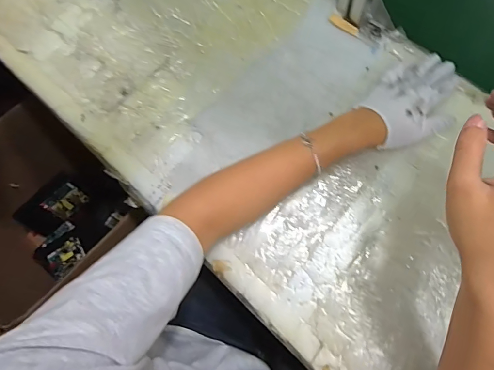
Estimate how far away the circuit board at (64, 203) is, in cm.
118.1
